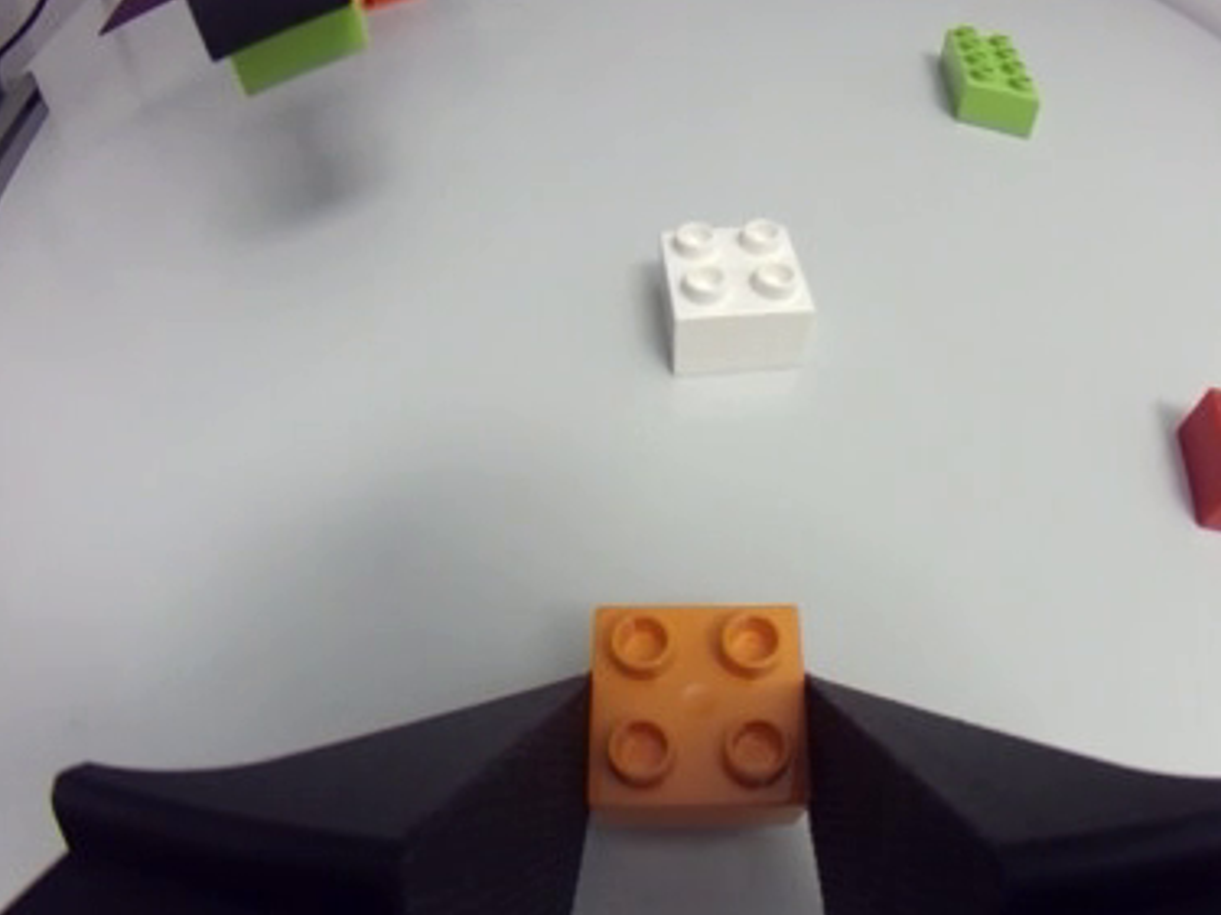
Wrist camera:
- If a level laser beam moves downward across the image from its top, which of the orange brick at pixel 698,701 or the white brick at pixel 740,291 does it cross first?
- The white brick
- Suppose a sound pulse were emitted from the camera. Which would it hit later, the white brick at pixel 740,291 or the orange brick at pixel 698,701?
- The white brick
